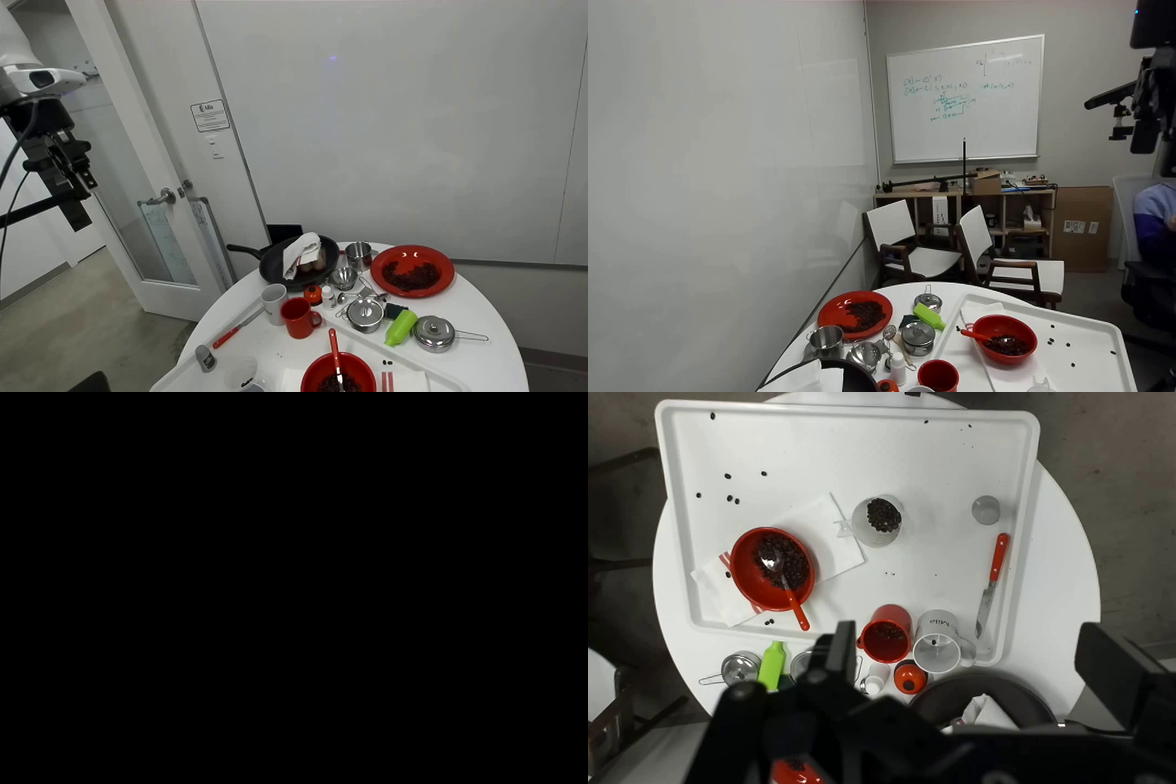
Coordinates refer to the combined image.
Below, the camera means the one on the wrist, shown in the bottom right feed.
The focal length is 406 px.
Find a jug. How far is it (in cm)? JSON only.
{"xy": [865, 534], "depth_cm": 73.8}
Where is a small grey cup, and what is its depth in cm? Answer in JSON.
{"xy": [986, 510], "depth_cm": 67.4}
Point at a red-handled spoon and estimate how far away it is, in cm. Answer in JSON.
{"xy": [794, 605], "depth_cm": 75.9}
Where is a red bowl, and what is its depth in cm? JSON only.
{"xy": [743, 582], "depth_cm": 77.1}
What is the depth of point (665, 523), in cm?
80.3
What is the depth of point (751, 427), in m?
0.712
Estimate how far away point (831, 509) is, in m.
0.741
